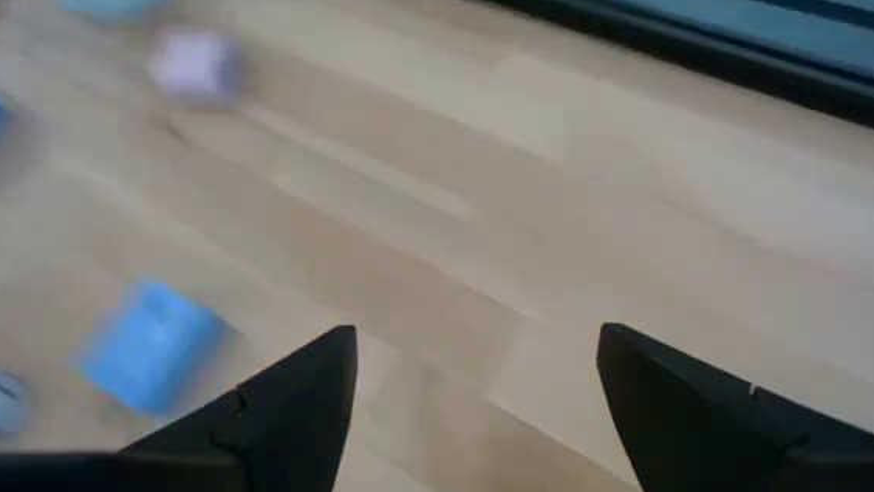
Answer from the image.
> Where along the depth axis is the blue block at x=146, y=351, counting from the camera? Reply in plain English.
It's roughly 24.3 cm from the lens.
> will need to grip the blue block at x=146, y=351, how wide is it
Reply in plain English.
4.8 cm wide.
